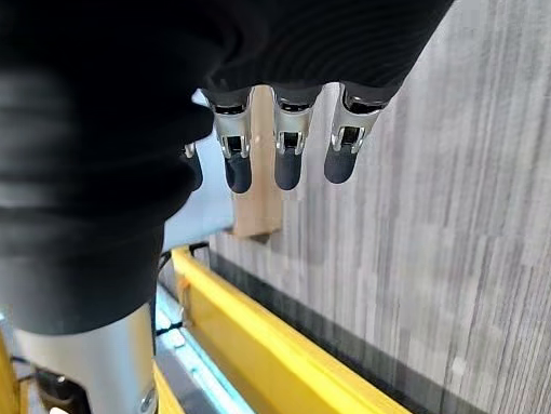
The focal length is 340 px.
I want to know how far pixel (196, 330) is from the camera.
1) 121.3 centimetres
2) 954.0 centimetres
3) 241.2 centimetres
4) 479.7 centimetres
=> 1
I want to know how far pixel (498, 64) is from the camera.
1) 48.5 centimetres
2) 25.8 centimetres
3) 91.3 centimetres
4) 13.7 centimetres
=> 1
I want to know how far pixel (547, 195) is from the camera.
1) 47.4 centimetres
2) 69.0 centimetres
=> 1
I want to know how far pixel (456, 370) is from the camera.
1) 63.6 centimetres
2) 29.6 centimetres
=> 1
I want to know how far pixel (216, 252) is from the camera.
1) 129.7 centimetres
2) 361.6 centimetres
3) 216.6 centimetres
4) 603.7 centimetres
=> 1
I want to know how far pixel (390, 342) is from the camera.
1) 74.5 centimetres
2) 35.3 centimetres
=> 1
